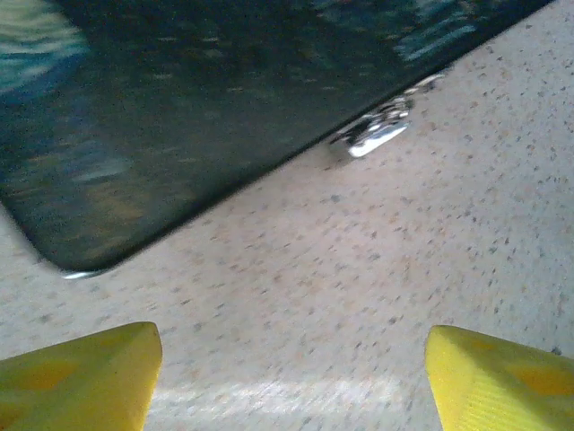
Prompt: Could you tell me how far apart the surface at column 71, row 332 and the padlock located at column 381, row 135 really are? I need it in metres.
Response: about 0.18 meters

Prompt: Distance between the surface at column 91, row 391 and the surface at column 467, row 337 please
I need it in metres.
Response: about 0.08 meters

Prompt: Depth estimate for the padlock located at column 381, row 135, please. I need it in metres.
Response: about 0.16 meters

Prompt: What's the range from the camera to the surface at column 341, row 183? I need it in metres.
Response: about 0.19 meters

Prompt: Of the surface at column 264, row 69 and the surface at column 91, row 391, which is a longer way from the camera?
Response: the surface at column 264, row 69

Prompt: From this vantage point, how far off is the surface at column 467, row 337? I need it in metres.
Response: about 0.08 meters

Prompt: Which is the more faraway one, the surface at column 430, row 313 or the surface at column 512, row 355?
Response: the surface at column 430, row 313

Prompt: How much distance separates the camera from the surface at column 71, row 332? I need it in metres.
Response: about 0.17 meters

